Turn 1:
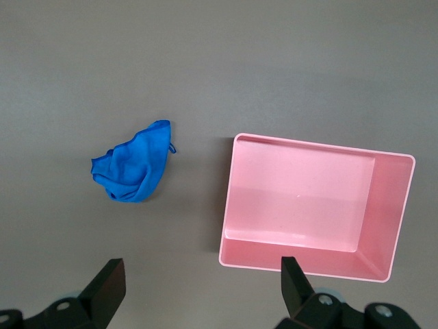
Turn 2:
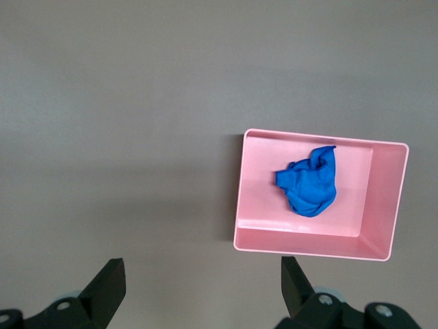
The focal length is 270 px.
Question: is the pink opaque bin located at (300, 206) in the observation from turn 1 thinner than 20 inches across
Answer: yep

